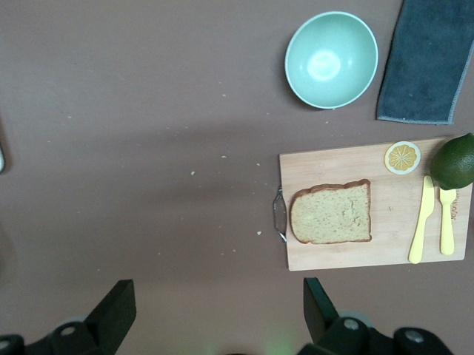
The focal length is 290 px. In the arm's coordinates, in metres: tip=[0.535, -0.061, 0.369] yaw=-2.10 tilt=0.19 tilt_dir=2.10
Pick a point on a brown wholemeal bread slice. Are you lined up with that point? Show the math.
Brown wholemeal bread slice: pixel (329, 214)
Where the gripper would land: (249, 154)
Gap right in the image ≈ 0.147 m
Gap up in the image ≈ -0.104 m
Image right, in the arm's axes = (cos(yaw), sin(yaw)) = (cos(-2.10), sin(-2.10)) = (-0.505, -0.863)
Image up, in the arm's axes = (-sin(yaw), cos(yaw)) = (0.863, -0.505)
Move = gap right × image right + gap up × image up = 0.147 × (-0.505, -0.863) + (-0.104) × (0.863, -0.505) = (-0.164, -0.074) m
New position = tip + move = (0.535, -0.061) + (-0.164, -0.074) = (0.371, -0.135) m
Length of the move = √((-0.164)² + (-0.074)²) = 0.180 m
Lined up (within 0.02 m)? 0.180 ≥ 0.02, so no
